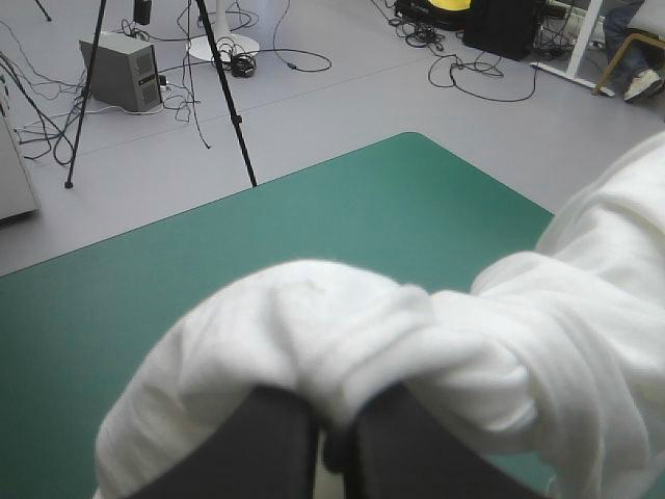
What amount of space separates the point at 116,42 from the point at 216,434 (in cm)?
275.2

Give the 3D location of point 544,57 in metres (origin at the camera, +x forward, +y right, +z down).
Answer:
(3.306, 1.380, -1.062)

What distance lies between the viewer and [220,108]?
2675 mm

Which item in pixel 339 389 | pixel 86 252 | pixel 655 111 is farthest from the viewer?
pixel 655 111

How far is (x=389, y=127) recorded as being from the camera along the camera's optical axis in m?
2.562

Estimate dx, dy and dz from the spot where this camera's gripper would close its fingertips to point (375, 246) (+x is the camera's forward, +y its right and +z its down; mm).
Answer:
(694, 73, 5)

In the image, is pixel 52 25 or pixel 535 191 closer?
pixel 535 191

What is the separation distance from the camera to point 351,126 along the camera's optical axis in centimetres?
254.5

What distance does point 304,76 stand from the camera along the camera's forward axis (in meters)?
2.932

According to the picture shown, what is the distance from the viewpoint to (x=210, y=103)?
2.708m

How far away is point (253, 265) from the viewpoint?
774 millimetres

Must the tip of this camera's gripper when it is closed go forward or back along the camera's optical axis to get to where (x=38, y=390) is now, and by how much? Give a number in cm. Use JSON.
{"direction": "forward", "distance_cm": 48.5}

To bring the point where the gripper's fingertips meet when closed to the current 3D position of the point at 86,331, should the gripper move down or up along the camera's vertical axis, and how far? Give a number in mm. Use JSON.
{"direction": "down", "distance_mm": 108}

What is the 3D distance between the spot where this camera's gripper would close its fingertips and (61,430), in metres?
0.570

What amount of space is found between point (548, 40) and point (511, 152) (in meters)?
1.439

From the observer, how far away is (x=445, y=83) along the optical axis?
2.966 m

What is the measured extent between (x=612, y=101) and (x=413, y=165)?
2.439m

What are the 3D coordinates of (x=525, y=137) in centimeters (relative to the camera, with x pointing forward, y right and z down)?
(256.0, 97.4, -42.8)

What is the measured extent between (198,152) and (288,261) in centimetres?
170.6

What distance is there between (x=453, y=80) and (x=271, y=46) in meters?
1.139

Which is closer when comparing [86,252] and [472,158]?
[86,252]

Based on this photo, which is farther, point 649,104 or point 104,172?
point 649,104

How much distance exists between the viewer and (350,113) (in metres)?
2.634

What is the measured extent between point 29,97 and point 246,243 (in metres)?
2.248

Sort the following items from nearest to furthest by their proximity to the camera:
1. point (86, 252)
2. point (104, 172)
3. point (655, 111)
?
point (86, 252), point (104, 172), point (655, 111)

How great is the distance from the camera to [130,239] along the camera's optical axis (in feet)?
2.656

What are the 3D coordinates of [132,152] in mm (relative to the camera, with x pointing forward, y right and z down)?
(2337, -886, -325)
